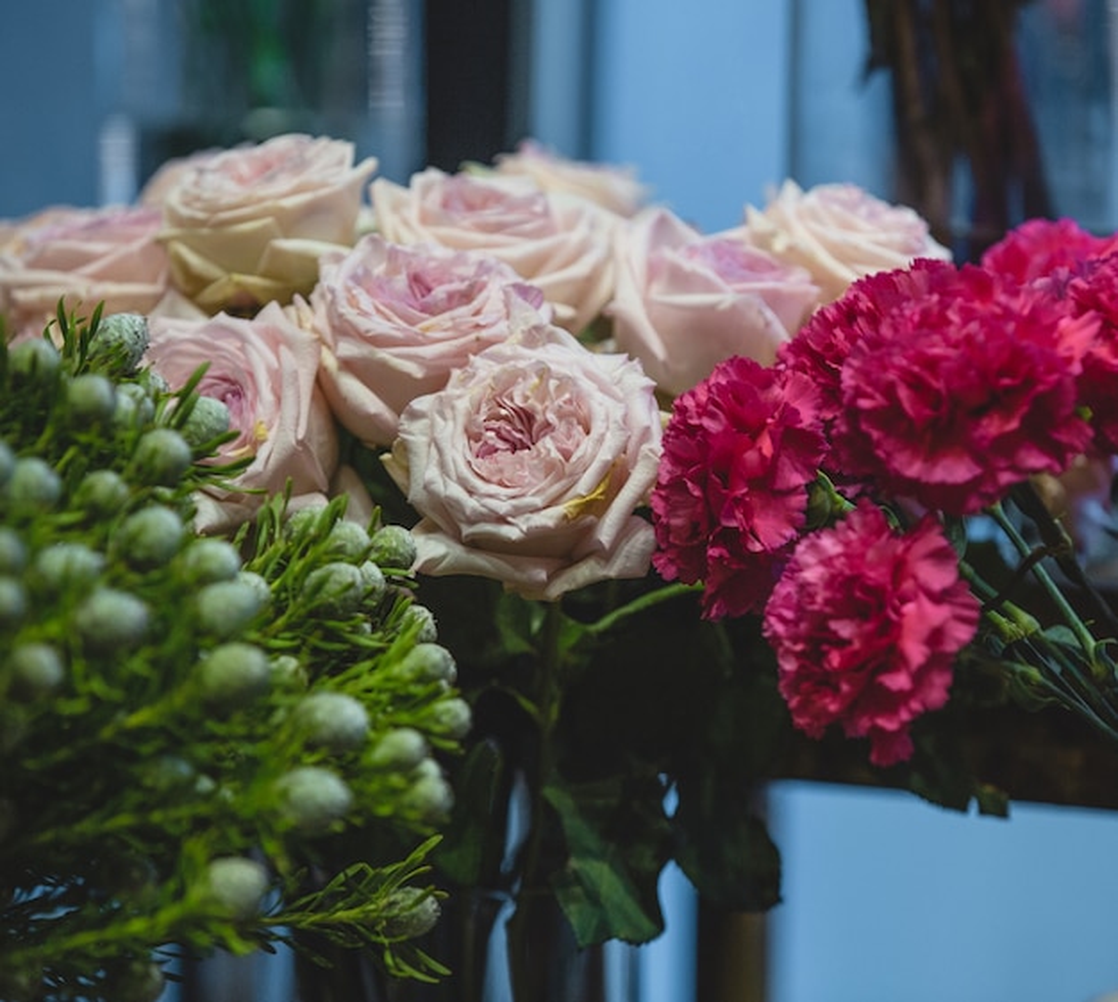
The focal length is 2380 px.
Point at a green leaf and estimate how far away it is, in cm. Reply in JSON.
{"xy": [611, 860], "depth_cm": 75.2}
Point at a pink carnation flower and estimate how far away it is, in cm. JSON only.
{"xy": [736, 483], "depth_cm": 64.0}
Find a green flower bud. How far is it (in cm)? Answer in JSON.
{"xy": [333, 720], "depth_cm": 55.3}
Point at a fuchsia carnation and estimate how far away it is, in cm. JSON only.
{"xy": [959, 388], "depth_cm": 59.6}
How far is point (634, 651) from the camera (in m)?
0.771
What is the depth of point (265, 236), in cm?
77.4
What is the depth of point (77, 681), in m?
0.538
